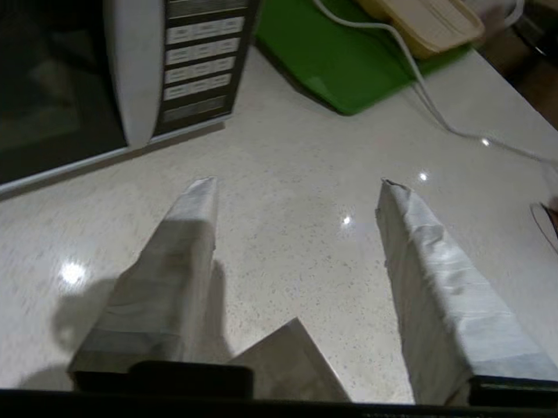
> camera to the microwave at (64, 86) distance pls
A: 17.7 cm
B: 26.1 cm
B: 26.1 cm
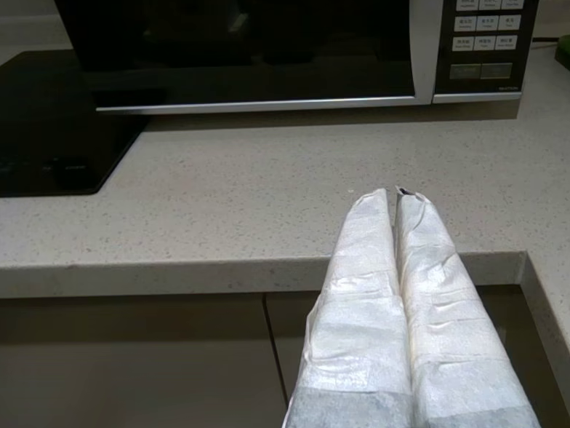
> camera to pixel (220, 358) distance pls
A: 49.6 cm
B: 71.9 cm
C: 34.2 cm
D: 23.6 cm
A: 49.6 cm
